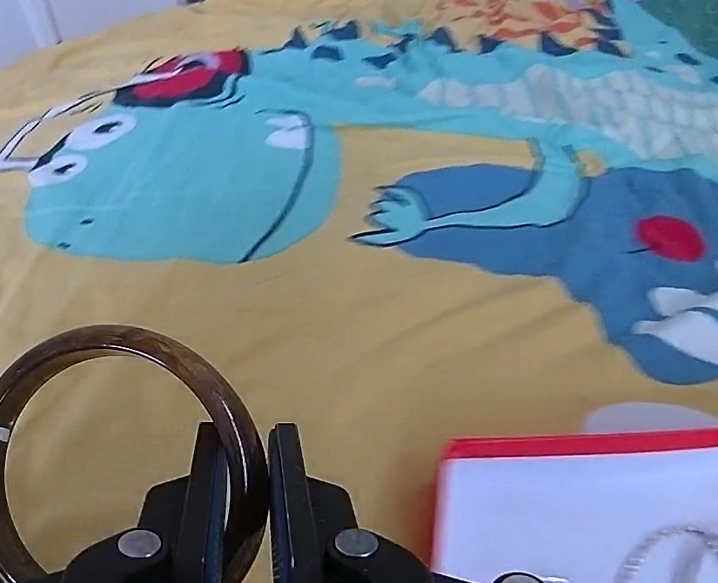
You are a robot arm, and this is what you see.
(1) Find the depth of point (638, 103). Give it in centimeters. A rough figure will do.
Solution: about 51 centimeters
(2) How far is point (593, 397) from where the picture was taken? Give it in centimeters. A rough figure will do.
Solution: about 27 centimeters
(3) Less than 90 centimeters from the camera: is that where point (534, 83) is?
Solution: yes
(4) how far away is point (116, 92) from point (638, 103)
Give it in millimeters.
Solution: about 668 millimeters
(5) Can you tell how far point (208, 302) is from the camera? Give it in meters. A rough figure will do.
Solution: about 0.35 meters
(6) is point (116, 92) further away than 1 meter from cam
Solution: no
